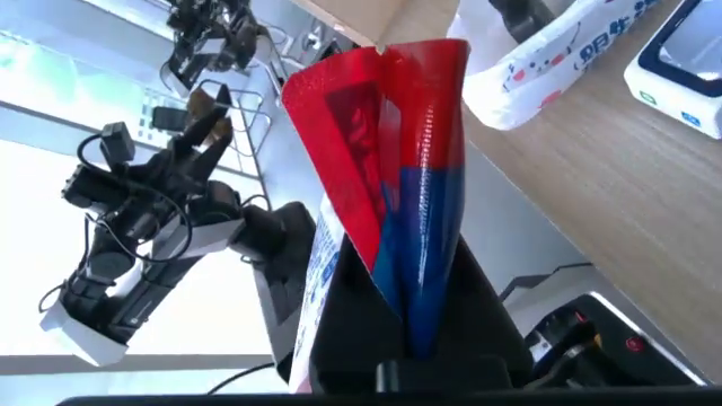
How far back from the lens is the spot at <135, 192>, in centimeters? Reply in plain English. Along the camera's viewing axis, the spot at <135, 192> is 48.0 cm out.
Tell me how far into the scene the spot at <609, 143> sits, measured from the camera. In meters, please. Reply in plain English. The camera sees the spot at <609, 143> at a depth of 0.409 m.
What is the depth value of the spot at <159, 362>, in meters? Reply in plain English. From the lens, the spot at <159, 362> is about 1.496 m away.
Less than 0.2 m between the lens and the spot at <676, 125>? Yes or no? No
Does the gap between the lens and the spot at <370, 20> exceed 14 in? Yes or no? Yes
